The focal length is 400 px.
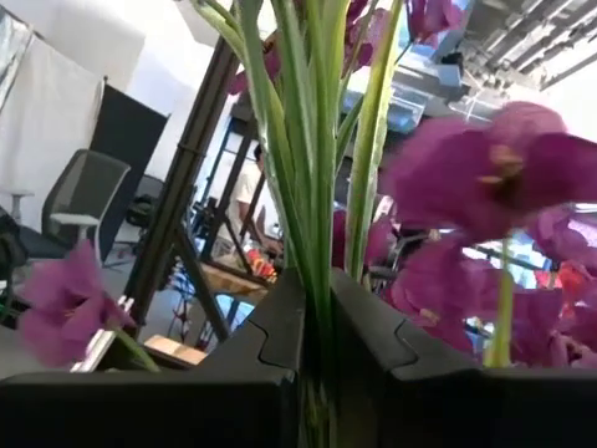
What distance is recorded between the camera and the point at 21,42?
2.530 m

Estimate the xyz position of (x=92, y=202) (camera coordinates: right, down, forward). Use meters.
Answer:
(-1.240, -0.131, 2.376)

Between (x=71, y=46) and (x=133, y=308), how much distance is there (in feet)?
10.824

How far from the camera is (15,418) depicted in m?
0.034

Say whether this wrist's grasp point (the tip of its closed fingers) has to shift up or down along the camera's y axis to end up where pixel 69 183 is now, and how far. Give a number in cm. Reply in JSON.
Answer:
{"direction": "up", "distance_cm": 26.7}

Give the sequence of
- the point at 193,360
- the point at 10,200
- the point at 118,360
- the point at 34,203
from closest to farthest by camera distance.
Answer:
the point at 118,360 < the point at 193,360 < the point at 10,200 < the point at 34,203

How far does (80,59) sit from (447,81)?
9.980 feet

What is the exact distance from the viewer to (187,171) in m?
0.597

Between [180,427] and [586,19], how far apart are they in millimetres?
3593

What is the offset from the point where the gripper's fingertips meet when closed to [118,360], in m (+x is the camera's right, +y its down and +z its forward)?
(-0.270, 0.183, 0.473)

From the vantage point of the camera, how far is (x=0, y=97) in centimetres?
250.0

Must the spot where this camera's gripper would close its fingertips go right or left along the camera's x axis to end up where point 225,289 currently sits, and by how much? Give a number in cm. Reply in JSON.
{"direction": "left", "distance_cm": 30.0}

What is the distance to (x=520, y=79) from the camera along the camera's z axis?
342.2cm

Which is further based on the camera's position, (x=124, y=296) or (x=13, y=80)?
(x=13, y=80)

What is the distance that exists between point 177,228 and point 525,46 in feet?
11.122

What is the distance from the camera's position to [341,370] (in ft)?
0.278

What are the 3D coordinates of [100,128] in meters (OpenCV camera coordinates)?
(-1.645, -0.788, 3.263)

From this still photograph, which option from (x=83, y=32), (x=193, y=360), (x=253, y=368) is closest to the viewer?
(x=253, y=368)

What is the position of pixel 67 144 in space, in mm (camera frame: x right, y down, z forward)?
(-1781, -609, 3024)

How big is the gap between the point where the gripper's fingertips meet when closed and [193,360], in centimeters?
66.6

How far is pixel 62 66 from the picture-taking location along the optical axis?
2.910 metres

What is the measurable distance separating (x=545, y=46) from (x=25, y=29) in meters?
3.621

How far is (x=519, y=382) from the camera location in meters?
0.036

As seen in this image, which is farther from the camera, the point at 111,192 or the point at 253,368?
the point at 111,192

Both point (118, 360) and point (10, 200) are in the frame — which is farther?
point (10, 200)

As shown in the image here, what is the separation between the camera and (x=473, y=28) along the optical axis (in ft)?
9.905

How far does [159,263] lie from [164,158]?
367.7 cm
